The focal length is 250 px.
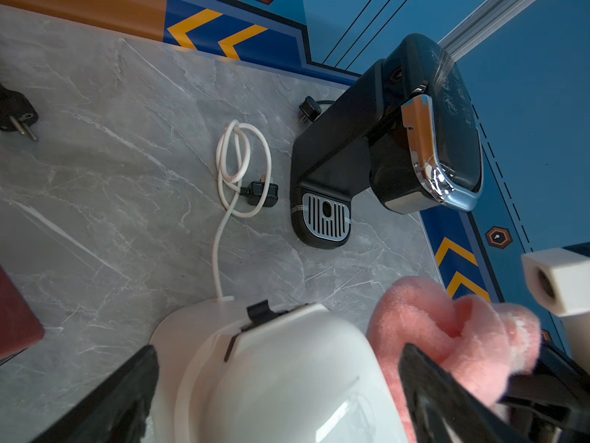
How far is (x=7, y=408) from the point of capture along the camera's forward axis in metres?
0.202

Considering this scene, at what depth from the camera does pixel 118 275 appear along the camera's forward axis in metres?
0.268

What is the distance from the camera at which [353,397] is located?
0.380 feet

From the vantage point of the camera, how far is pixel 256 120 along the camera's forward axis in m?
0.432

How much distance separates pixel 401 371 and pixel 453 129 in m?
0.239

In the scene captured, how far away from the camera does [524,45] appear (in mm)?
509

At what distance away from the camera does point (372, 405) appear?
121 mm

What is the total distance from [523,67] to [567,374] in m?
0.577

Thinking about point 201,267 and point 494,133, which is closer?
point 201,267

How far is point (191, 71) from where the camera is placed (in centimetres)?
38.5

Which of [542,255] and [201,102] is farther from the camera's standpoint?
[201,102]

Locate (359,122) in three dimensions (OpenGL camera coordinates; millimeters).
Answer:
(80, 117, -315)

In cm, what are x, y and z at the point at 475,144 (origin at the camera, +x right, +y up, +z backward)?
(19.3, 7.8, -27.8)

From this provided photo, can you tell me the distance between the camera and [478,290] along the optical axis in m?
0.617

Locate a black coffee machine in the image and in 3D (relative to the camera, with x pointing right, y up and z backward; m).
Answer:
(386, 153), at (0.105, 0.074, -0.293)

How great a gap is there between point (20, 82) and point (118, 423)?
383 mm

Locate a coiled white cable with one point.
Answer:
(241,169)

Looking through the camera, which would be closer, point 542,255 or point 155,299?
point 542,255

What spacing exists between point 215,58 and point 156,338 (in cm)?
41.7
